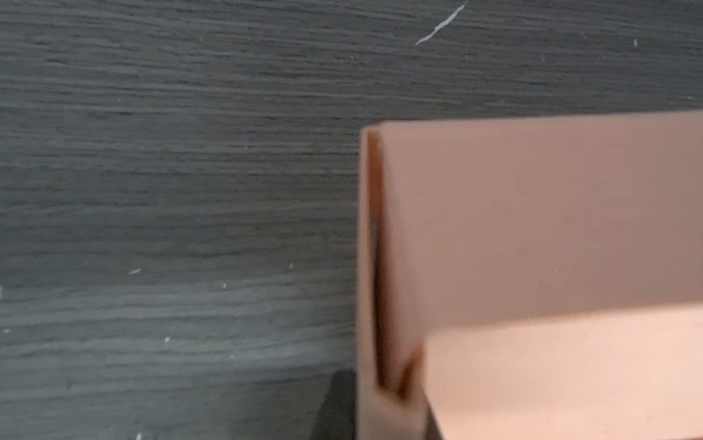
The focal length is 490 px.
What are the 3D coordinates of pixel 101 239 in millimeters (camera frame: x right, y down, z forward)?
(-76, 4, 154)

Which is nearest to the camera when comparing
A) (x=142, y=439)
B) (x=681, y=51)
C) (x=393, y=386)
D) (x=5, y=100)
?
(x=393, y=386)

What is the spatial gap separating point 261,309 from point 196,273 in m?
0.023

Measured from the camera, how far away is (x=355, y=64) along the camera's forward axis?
6.38 inches

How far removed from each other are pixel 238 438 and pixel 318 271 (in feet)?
0.177

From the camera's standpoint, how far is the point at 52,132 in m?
0.148

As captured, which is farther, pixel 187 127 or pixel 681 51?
pixel 681 51

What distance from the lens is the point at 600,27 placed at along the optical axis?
0.584 ft

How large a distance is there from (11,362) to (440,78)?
0.156 m

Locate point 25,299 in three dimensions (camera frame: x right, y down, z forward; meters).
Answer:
(-0.095, 0.020, 0.153)

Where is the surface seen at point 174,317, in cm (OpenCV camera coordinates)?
(-5.5, 2.7, 16.2)

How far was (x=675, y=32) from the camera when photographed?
7.27 inches

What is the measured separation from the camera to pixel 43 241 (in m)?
0.151

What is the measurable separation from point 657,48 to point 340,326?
0.161 metres

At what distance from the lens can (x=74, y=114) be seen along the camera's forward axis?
0.148 m

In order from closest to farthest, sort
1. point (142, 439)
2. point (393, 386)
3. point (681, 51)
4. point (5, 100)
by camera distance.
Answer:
point (393, 386)
point (5, 100)
point (142, 439)
point (681, 51)

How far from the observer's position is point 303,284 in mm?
168

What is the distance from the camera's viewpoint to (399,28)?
0.535ft

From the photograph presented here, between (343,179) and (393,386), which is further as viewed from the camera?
(343,179)

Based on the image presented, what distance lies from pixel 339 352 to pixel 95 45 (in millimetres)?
121

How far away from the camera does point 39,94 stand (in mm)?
145

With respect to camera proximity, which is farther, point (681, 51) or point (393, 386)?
point (681, 51)

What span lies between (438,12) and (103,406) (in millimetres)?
160
